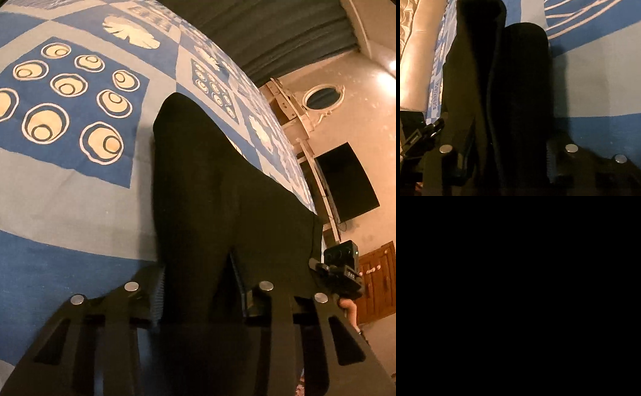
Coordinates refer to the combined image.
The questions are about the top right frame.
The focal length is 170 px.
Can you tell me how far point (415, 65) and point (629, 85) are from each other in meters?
1.167

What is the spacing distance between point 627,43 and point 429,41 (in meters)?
1.215

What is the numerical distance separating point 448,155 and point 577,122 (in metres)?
0.071

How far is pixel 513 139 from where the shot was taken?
0.090 metres

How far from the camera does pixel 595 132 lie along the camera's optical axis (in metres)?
0.082

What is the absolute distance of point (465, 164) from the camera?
0.071 m

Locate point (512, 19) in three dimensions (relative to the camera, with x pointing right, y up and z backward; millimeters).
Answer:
(-9, 88, -175)

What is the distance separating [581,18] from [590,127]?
0.068 m

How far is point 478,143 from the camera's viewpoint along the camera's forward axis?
92 mm

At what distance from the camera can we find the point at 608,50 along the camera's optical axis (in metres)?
0.078

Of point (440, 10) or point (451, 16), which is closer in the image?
point (451, 16)

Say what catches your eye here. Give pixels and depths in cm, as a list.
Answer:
- cream tufted headboard (400,51): 92.0 cm
- bedspread (631,75): 6.7 cm
- pants (504,75): 9.6 cm

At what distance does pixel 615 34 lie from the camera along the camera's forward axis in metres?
0.075

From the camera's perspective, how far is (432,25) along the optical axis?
3.327 feet

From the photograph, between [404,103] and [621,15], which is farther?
[404,103]

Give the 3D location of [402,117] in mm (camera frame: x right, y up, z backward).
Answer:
(-258, -51, -301)

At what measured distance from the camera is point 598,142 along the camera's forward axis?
0.079 meters

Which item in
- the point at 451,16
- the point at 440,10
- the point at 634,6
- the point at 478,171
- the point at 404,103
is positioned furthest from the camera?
the point at 440,10
